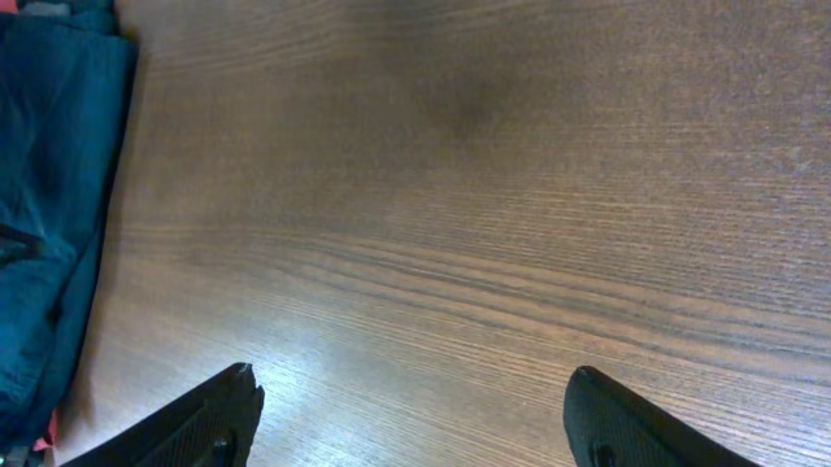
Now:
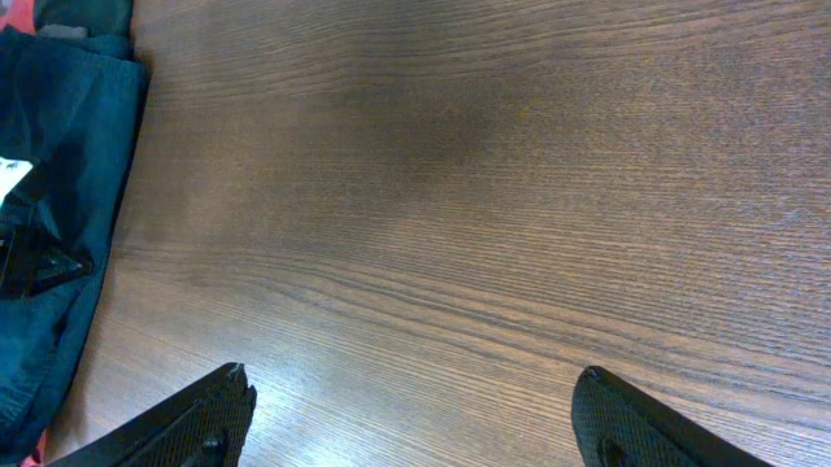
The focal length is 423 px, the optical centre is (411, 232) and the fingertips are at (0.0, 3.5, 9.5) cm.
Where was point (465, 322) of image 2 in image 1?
[466, 291]
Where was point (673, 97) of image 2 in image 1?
[679, 48]
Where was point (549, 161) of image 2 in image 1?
[549, 122]
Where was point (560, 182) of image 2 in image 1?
[561, 144]
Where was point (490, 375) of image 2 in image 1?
[491, 344]
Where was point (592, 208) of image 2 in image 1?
[595, 168]
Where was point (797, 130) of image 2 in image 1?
[813, 75]
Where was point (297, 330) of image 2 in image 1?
[298, 305]
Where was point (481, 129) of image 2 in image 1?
[477, 92]
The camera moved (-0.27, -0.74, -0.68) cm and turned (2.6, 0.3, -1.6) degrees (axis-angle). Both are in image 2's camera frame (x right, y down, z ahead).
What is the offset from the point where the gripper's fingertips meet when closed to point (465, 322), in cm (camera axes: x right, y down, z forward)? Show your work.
Same point in image 1: (466, 291)
Lens distortion: small
Without the rotation = (466, 291) rotated by (-2.6, -0.3, 1.6) degrees = (462, 312)
Parallax in y = 312 - 322 = -10 px
Pixels from centre = 312 - 232 = 80 px
Depth = (focal length × move down - pixels from centre × move ahead) / parallax = (423 × (-0.74) - 80 × (-0.68)) / (-10) = (-313.02 - (-54.4)) / (-10) = -258.62 / (-10) = 25.9 cm
Right of the camera = (x - centre x) × depth / focal length = (465 - 411) × 25.9 / 423 = 3.3 cm
Down from the camera = (y - centre y) × depth / focal length = (322 - 232) × 25.9 / 423 = 5.5 cm
From the fingertips = (right, down, depth) - fingertips = (3.3, 5.5, 25.9) - (0.0, 3.5, 9.5) = (3.3, 2.0, 16.4) cm
Would closing now pinch that exact spot? no
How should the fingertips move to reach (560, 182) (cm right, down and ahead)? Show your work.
Same point in image 1: (561, 144)
Lens distortion: small, but there's too little parallax to triangulate reliably
Depth by eye ≈ 23.3 cm
Right of the camera = (x - centre x) × depth / focal length = (560 - 411) × 23.3 / 423 = 8.2 cm
Down from the camera = (y - centre y) × depth / focal length = (182 - 232) × 23.3 / 423 = -2.8 cm
From the fingertips = (right, down, depth) - fingertips = (8.2, -2.8, 23.3) - (0.0, 3.5, 9.5) = (8.2, -6.3, 13.8) cm
Would closing now pinch that exact spot? no
